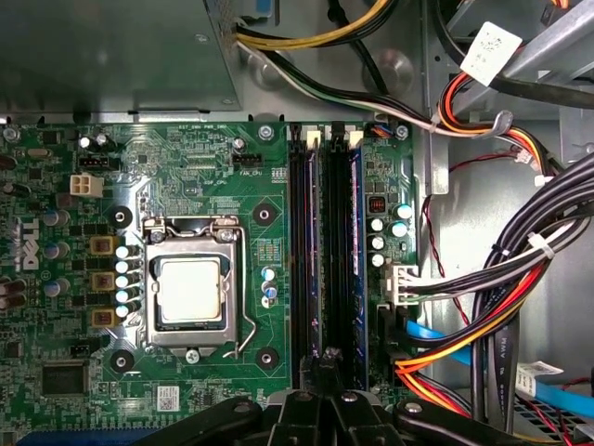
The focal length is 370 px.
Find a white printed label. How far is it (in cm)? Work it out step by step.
Pixel: (494, 46)
Opposite edges: (475, 78), (504, 30)
Apparent span = sqrt((504 - 475)^2 + (78 - 30)^2) = 56 px
True span ≈ 2.0 cm
Depth = focal length * true span / apparent span = 370 * 2.0 / 56 = 13.2 cm
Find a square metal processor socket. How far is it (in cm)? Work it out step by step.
Pixel: (188, 297)
Opposite edges: (190, 257), (190, 321)
Apparent span = 321 - 257 = 64 px
True span ≈ 3.2 cm
Depth = focal length * true span / apparent span = 370 * 3.2 / 64 = 18.5 cm
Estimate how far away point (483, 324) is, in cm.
14.4
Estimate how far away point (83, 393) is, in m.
0.187
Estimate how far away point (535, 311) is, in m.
0.217
